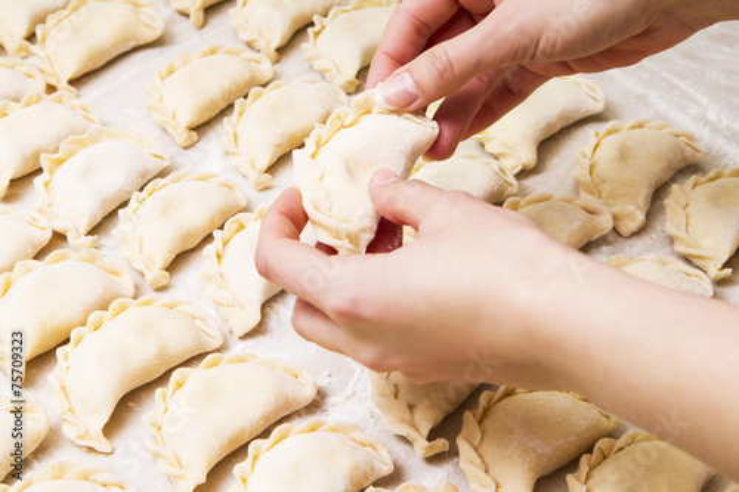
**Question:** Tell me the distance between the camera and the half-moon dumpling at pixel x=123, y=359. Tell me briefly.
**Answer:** Approximately 45.3 centimetres.

